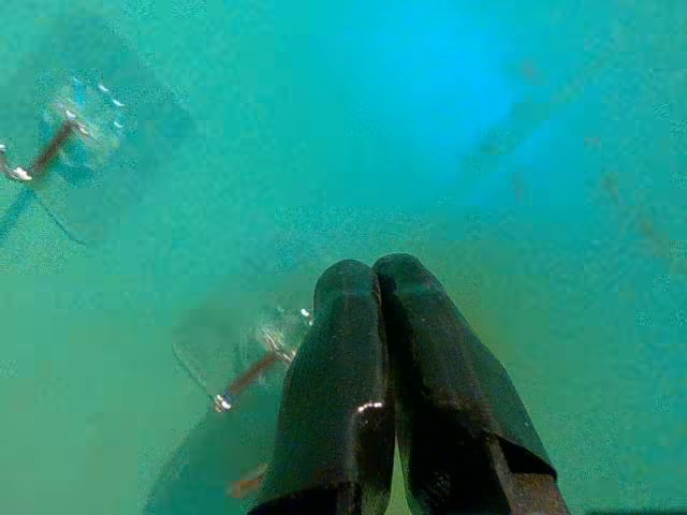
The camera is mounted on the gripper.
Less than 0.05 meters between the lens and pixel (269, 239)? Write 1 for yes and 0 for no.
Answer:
0
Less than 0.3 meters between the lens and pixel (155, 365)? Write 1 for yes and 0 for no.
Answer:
1
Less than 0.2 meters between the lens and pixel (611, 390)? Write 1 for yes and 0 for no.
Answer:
1
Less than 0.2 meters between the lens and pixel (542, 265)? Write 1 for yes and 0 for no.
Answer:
1
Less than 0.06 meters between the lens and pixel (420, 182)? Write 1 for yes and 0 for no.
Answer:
0
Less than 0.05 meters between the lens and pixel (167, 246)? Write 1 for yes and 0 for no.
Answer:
0
